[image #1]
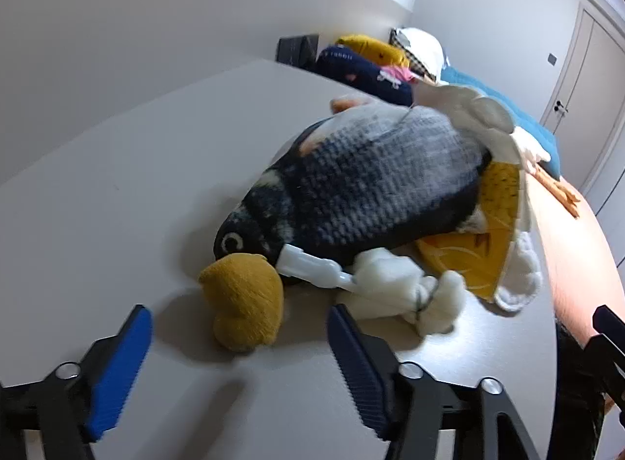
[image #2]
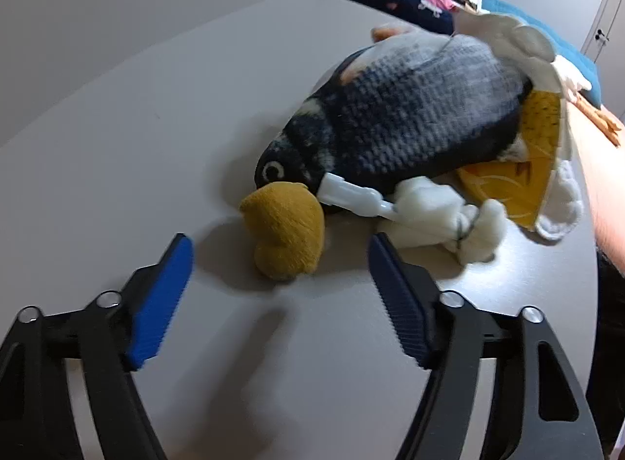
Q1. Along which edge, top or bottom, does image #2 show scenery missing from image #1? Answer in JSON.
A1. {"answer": "bottom"}

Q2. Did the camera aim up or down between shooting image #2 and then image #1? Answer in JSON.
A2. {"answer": "up"}

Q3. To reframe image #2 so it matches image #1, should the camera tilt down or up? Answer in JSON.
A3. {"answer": "up"}

